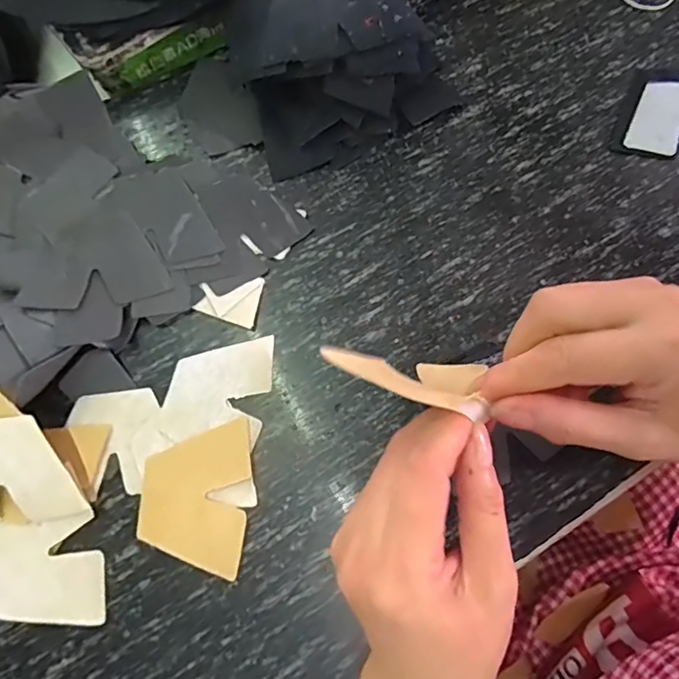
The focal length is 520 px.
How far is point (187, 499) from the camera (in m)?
0.287
